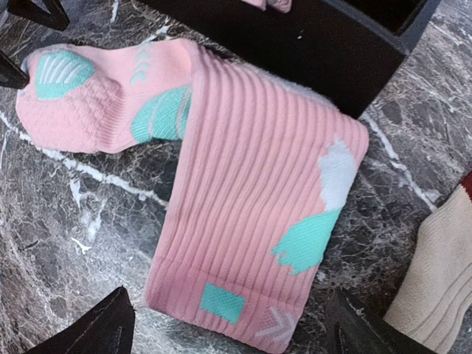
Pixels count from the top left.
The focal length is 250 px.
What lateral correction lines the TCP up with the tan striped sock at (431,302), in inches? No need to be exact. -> Right by 4 inches
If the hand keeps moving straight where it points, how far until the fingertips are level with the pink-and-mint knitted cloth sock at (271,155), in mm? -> About 38 millimetres
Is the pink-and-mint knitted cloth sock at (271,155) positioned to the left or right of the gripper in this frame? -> Right
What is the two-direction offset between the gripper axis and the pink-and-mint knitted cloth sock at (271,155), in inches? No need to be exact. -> Right by 1 inch, then up by 2 inches
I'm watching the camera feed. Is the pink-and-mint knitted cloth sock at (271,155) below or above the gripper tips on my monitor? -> Above
